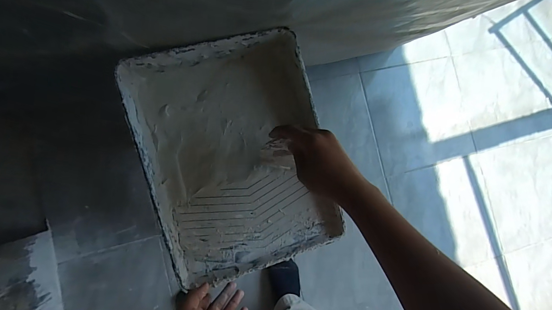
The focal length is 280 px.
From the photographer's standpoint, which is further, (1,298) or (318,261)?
(318,261)

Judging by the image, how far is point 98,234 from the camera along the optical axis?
33.41 inches

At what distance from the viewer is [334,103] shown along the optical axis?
3.253 ft

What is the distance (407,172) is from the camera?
3.371 ft

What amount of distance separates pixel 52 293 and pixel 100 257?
5.59 inches

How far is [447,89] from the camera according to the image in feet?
3.554

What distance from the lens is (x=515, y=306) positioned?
1031 mm

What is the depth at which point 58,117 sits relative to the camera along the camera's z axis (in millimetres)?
827

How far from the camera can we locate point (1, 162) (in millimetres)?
803

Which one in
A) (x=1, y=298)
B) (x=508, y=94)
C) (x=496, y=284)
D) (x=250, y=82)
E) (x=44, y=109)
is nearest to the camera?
(x=250, y=82)

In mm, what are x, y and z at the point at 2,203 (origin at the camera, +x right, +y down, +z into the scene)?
(-783, 139, 805)

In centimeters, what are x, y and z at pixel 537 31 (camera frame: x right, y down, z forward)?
(107.1, -50.6, 115.5)

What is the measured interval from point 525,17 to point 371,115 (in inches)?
31.44

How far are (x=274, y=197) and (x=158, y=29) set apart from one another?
0.996ft

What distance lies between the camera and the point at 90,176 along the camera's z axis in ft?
2.823

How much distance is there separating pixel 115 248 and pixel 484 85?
1.435 meters

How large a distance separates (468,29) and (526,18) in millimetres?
296

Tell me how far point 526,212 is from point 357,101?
782mm

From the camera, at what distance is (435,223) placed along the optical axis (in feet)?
3.375

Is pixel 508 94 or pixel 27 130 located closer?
pixel 27 130

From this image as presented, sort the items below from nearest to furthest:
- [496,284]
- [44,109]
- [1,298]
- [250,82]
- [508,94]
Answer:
[250,82], [1,298], [44,109], [496,284], [508,94]

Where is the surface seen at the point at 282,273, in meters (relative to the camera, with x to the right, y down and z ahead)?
(0.020, 0.384, 0.914)
